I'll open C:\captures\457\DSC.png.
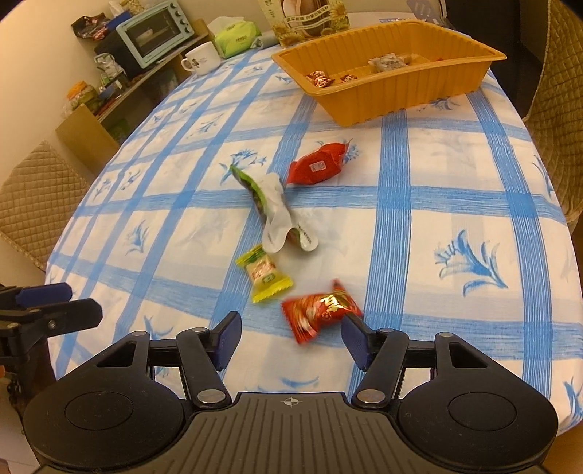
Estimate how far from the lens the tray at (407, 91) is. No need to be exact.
25 cm

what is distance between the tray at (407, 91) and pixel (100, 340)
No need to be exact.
45 cm

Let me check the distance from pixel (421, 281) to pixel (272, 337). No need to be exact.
11 cm

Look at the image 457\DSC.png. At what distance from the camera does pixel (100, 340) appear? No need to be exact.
25 cm

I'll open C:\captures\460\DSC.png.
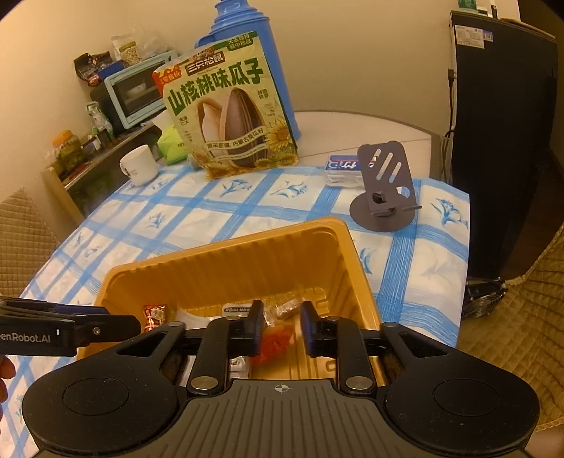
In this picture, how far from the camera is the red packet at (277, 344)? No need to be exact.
22 cm

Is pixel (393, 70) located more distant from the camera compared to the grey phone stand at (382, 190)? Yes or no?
yes

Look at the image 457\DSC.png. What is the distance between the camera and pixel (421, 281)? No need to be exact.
18 cm

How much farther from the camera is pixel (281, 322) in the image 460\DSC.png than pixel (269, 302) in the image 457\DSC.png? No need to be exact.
4 cm

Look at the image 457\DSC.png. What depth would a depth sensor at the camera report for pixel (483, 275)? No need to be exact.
16 cm

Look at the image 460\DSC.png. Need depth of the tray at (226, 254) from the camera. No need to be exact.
25 cm

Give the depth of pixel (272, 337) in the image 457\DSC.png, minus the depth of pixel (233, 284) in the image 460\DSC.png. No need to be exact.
-8 cm

